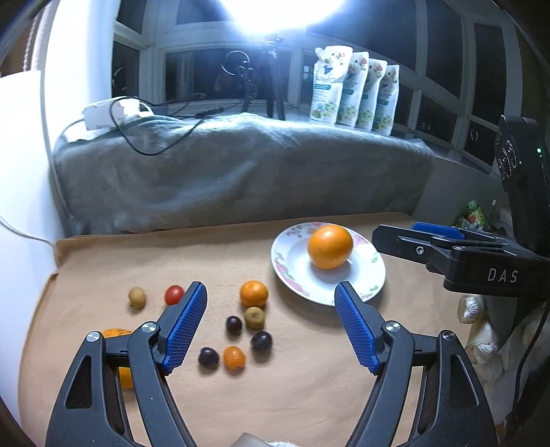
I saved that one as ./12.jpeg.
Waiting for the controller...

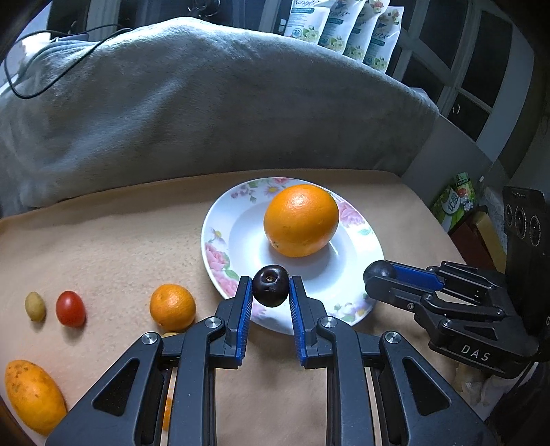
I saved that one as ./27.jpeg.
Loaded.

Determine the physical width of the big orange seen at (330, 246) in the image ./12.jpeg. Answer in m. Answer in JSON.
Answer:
{"result_m": 0.070}
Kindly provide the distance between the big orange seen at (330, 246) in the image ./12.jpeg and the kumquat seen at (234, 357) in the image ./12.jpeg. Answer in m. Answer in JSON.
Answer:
{"result_m": 0.191}
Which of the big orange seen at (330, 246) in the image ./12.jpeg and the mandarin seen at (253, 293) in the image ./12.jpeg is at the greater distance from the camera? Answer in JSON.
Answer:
{"result": "big orange"}
